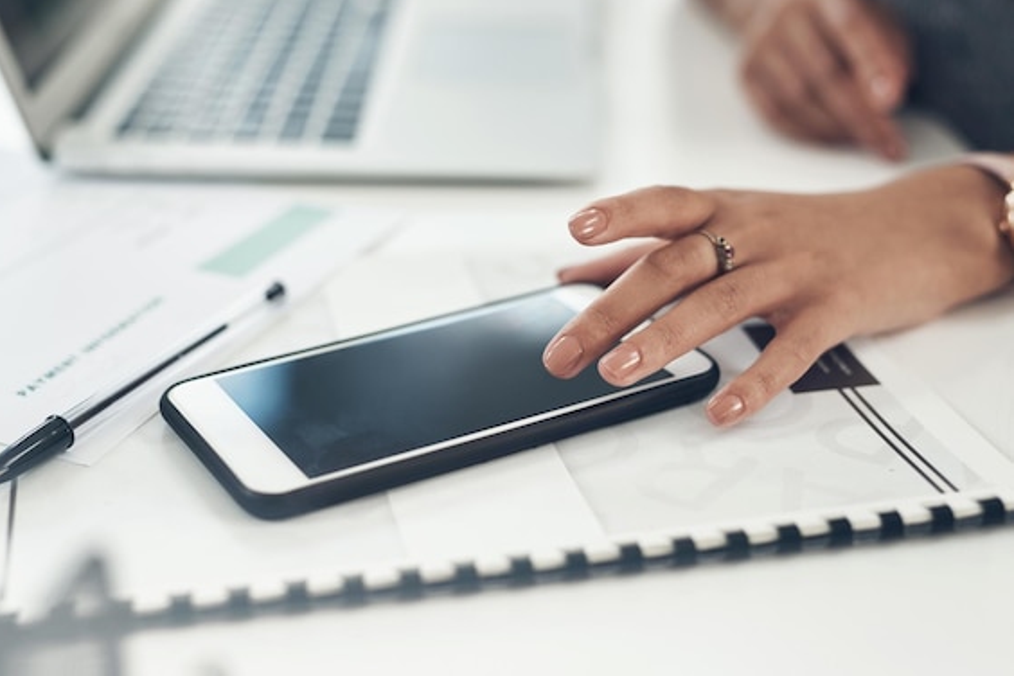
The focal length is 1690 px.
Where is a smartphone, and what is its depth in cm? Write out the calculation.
Location: (409, 403)
Edges: (187, 441), (705, 355)
Size in pixels = √((705 - 187)² + (441 - 355)²) = 525 px
Actual size ≈ 13.6 cm
Distance = focal length × actual size / size in pixels = 1690 × 13.6 / 525 = 43.8 cm
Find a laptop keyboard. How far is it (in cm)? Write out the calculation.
Location: (268, 67)
Edges: (117, 128), (387, 17)
Size in pixels = √((387 - 117)² + (128 - 17)²) = 292 px
Actual size ≈ 11.6 cm
Distance = focal length × actual size / size in pixels = 1690 × 11.6 / 292 = 67.1 cm
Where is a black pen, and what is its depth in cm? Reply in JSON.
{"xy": [80, 414], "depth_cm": 44.0}
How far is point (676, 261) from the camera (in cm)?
47.4
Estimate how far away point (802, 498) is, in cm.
41.7
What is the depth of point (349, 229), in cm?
55.8
